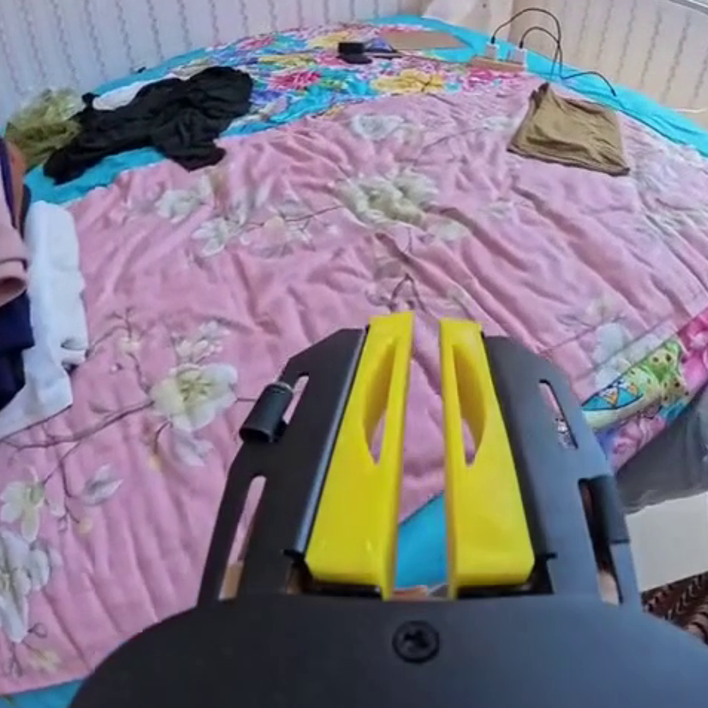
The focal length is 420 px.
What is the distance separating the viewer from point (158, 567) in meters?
0.333

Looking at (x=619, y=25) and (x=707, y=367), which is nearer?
(x=707, y=367)

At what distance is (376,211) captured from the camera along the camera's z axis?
61.5 centimetres

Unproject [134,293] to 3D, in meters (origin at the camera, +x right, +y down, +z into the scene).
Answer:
(-0.305, -0.077, 0.539)

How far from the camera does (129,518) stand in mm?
358

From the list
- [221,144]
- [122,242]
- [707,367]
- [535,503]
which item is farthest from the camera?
[221,144]

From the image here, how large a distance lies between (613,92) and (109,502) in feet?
4.689

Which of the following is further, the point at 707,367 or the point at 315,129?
the point at 315,129

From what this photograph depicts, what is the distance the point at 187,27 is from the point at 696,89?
7.033 feet

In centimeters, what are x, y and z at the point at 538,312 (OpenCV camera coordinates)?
(21.0, -4.6, 44.7)

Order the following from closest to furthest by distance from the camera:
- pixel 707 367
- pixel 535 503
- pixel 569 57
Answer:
1. pixel 535 503
2. pixel 707 367
3. pixel 569 57

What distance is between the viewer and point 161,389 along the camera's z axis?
1.425 ft

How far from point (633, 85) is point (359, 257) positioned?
174.4 cm

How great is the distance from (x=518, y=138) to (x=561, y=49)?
58.17 inches

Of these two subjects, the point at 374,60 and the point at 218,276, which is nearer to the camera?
the point at 218,276

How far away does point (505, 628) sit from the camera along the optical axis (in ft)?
0.159

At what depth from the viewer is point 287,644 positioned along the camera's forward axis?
0.051 m

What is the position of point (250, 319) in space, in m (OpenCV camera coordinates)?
(-0.125, -0.039, 0.495)

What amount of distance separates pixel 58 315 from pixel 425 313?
0.446m

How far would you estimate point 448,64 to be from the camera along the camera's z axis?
43.12 inches

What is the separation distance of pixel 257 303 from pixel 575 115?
2.761 ft

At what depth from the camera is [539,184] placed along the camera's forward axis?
0.617 m

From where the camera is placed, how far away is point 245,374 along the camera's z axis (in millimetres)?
443
